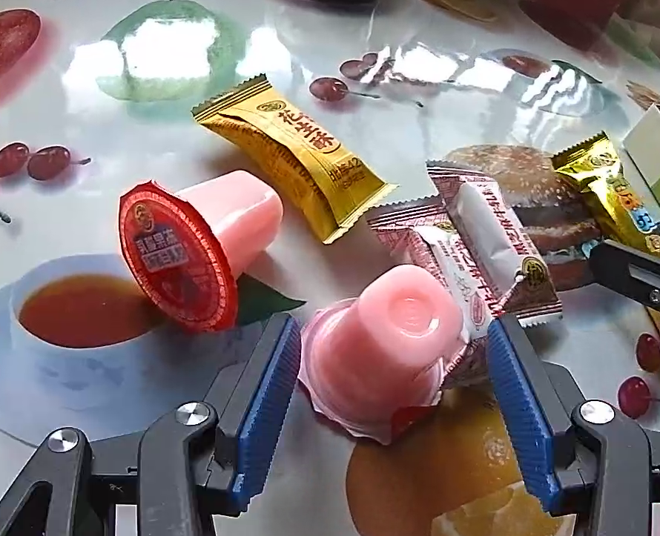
- Give me the depth of the yellow wrapped snack at (297, 158).
- ~15.4 cm
- From the camera's point of view, is the table at (245, 61) more than 40 cm away?
- No
- What's the as-the-crow-flies distance from the yellow wrapped snack at (297, 158) to the upside-down pink jelly cup at (385, 343)?
- ~7.7 cm
- Which is the closer of the two, pixel (380, 389) or pixel (543, 325)?
- Pixel (380, 389)
